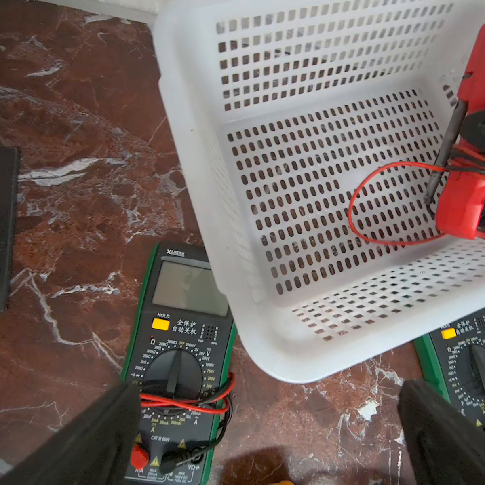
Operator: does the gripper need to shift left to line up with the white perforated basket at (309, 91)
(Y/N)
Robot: N
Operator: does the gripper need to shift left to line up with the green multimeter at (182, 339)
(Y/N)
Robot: Y
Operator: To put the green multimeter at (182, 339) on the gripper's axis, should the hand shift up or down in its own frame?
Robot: down
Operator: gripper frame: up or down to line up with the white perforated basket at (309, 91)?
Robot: up
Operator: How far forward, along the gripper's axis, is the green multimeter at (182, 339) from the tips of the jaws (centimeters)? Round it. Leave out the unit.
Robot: 10
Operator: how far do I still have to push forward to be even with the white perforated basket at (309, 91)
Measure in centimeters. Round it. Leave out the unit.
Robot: 28
